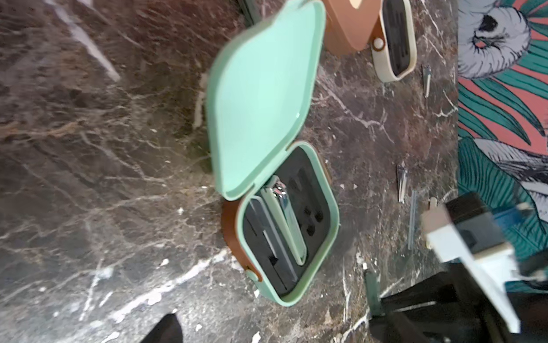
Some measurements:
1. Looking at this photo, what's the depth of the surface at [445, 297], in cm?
~26.6 centimeters
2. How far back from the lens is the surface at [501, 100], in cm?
~68.5 centimeters
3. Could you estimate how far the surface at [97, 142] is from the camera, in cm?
~16.6 centimeters
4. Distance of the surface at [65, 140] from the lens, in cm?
~15.6 centimeters
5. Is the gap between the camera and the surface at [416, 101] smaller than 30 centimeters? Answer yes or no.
no
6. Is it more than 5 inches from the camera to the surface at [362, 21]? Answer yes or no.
yes
